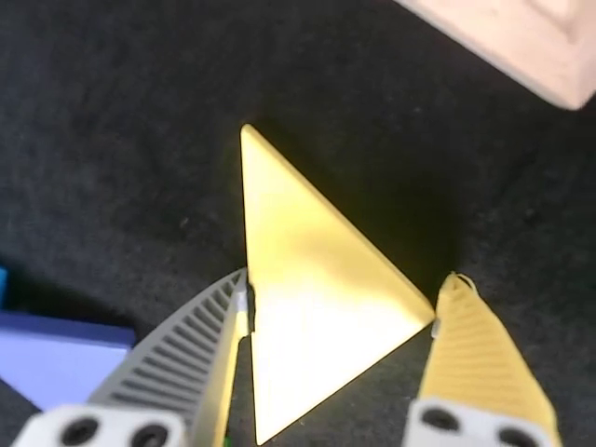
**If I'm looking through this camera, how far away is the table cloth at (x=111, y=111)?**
100 mm

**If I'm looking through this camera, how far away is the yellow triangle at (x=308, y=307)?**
108 mm

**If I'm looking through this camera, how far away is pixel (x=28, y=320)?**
120 mm

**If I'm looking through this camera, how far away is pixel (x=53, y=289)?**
122 mm

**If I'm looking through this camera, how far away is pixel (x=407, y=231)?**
106 mm

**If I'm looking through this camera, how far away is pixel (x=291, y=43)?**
90 mm

